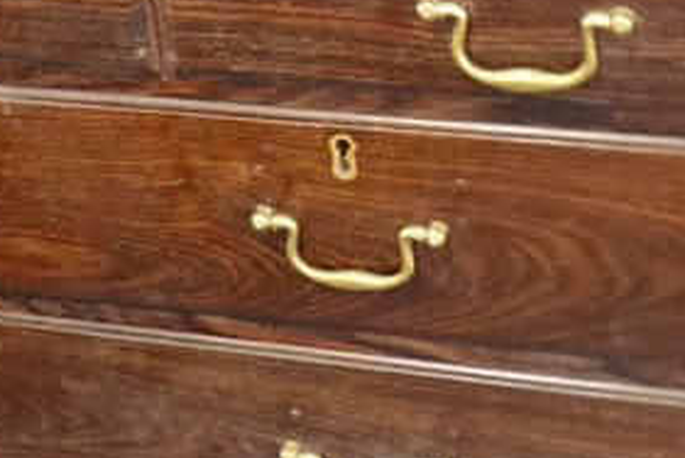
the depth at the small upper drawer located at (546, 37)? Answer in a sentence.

I'd say 1.3 meters.

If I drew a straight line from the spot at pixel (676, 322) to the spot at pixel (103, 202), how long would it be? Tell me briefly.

Close to 0.3 meters.

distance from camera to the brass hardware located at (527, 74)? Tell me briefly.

1.3 meters.

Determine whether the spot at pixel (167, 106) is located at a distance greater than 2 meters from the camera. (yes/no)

No.

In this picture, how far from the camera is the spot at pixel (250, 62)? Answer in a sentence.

I'd estimate 1.3 meters.

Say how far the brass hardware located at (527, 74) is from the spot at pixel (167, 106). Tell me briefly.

Around 0.2 meters, point to point.

